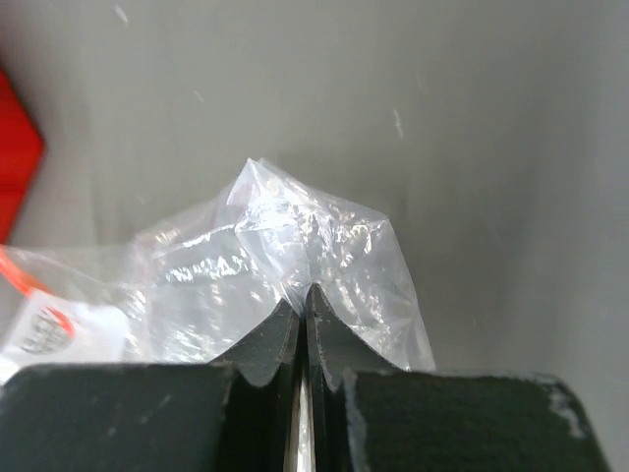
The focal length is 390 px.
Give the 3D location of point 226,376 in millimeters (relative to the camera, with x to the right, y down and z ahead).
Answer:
(-8, 12, 33)

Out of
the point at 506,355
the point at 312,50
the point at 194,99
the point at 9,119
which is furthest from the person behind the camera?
the point at 9,119

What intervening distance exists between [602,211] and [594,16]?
58 mm

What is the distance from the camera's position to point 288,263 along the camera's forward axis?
15.2 cm

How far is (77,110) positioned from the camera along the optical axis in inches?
10.29

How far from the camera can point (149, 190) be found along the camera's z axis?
23.5 cm

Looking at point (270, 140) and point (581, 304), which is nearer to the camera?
point (581, 304)

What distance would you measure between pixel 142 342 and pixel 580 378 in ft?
0.680

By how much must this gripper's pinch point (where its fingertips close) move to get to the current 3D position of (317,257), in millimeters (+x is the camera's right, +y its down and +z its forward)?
(5, -13, 0)

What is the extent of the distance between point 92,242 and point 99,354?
0.090 meters

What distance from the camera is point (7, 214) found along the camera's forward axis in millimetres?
314

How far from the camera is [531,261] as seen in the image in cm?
13.2

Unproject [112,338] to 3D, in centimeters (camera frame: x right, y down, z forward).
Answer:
(-11.9, 5.9, 22.6)

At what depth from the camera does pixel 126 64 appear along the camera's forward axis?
0.226 meters

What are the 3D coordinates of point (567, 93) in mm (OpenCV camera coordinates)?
(79, -45, 119)

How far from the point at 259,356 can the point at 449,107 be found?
11.0 centimetres

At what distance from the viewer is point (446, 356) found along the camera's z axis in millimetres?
154

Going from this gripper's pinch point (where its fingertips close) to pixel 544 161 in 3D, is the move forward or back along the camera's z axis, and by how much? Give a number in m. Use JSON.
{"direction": "back", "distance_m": 0.024}

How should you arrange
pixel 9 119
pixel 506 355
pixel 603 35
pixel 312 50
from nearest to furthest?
1. pixel 603 35
2. pixel 506 355
3. pixel 312 50
4. pixel 9 119

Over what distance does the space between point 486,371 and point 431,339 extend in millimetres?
23

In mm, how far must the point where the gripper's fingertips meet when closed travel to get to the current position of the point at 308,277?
5

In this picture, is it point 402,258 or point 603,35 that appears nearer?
point 603,35

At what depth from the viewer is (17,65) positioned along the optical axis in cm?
29.2

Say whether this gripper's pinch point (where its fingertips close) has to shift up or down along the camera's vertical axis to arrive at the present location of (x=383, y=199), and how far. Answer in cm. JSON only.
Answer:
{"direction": "up", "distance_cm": 3.6}

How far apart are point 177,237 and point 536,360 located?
0.552 feet

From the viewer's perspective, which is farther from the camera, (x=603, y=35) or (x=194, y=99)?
(x=194, y=99)

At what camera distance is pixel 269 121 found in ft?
0.589
